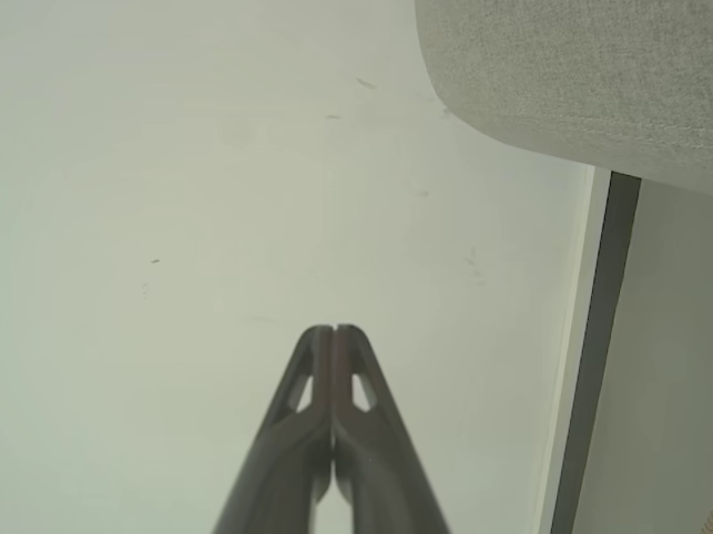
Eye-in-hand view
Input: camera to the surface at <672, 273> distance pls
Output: 0.625 m.
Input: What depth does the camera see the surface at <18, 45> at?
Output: 0.532 m.
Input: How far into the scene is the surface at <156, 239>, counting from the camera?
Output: 0.608 m.
